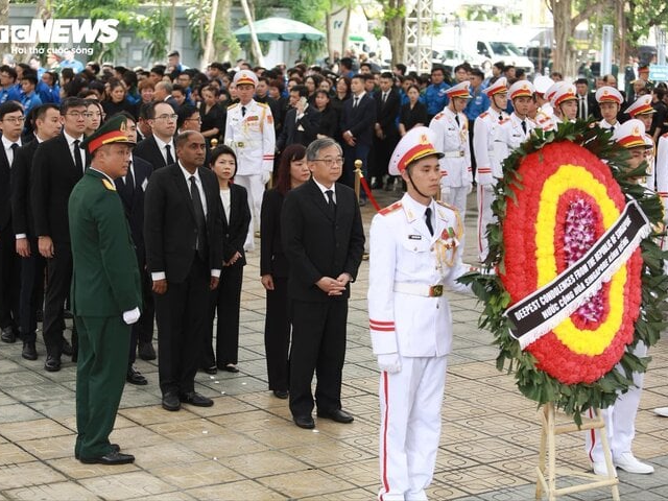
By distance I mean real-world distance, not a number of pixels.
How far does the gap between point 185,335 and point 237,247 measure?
110 centimetres

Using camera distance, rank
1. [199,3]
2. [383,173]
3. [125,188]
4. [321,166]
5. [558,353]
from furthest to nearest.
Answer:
[199,3], [383,173], [125,188], [321,166], [558,353]

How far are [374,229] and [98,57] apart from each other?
36897 millimetres

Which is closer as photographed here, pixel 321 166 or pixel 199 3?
pixel 321 166

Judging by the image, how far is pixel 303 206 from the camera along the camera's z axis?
846cm

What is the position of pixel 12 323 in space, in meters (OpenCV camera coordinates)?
(-2.86, 0.64, 11.15)

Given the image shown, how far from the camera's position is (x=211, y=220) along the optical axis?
9066mm

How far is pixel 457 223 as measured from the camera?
6957mm

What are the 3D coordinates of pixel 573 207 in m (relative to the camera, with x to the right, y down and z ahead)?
(1.27, -0.23, 6.65)

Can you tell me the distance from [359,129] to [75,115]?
10.1 m

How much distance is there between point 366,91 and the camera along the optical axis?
21.4m

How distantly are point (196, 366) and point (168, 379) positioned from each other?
0.74 feet

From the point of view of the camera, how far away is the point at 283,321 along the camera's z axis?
9.26 meters

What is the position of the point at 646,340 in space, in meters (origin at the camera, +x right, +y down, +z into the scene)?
(1.74, 0.50, 7.00)

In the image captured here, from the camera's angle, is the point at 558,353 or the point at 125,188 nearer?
the point at 558,353

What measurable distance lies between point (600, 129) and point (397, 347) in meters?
1.62

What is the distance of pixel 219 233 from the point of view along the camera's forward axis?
915 cm

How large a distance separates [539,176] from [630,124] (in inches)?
86.4

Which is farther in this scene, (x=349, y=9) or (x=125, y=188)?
(x=349, y=9)

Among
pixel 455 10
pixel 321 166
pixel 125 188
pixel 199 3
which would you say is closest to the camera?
pixel 321 166

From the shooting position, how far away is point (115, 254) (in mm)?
7443

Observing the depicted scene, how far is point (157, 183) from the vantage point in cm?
890

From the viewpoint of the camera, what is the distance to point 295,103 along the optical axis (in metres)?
18.7
